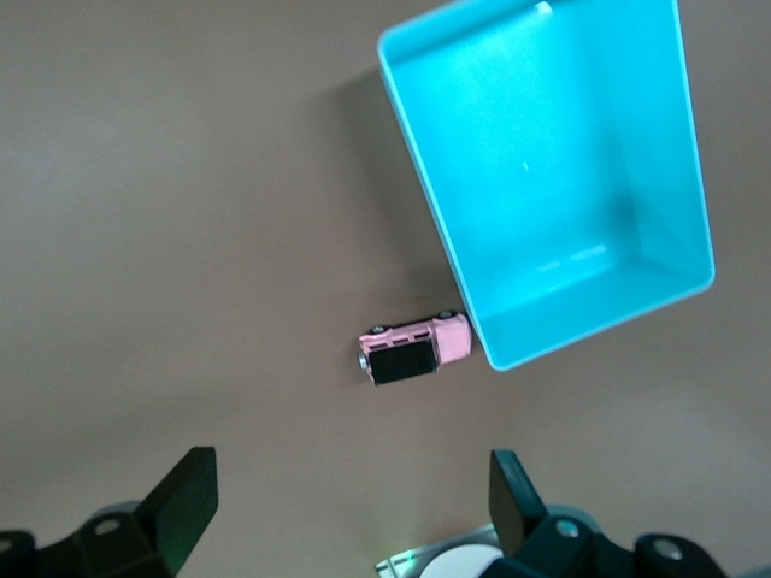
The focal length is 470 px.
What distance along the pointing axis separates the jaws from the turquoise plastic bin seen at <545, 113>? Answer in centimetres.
34.3
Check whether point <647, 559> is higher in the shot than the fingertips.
no
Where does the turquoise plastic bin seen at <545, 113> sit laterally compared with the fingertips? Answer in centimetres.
right: 17.7
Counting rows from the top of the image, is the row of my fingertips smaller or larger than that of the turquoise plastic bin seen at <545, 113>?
larger
